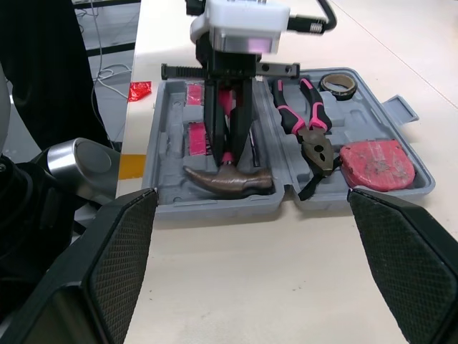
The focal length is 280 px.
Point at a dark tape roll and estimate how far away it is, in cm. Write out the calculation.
Location: (334, 82)
Opposite edges: (323, 76), (353, 94)
Span in the image = sqrt((353 - 323)^2 + (94 - 76)^2) = 35 px
Actual span ≈ 4.3 cm
Depth = focal length * actual span / span in the image = 280 * 4.3 / 35 = 34.4 cm
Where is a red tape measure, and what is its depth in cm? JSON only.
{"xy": [377, 162], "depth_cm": 24.2}
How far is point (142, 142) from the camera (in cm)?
29.9
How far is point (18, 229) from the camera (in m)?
0.26
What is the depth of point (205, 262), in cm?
20.4
